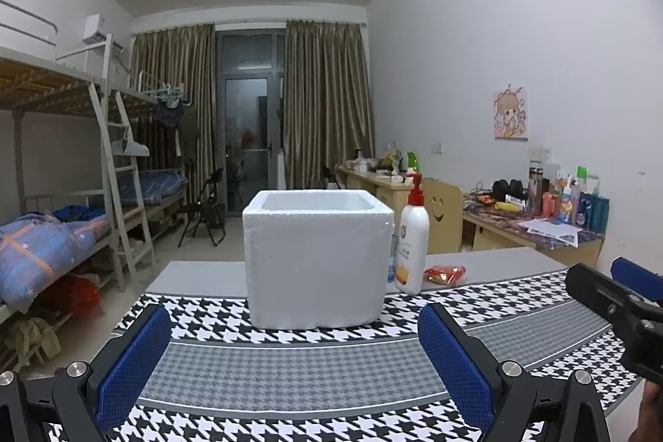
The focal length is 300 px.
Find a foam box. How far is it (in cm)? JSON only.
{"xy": [316, 249], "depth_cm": 34.2}
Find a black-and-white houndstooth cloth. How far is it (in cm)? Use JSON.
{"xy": [198, 319], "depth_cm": 39.0}
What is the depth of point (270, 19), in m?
3.372
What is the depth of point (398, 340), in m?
0.339
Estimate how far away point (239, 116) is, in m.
3.808
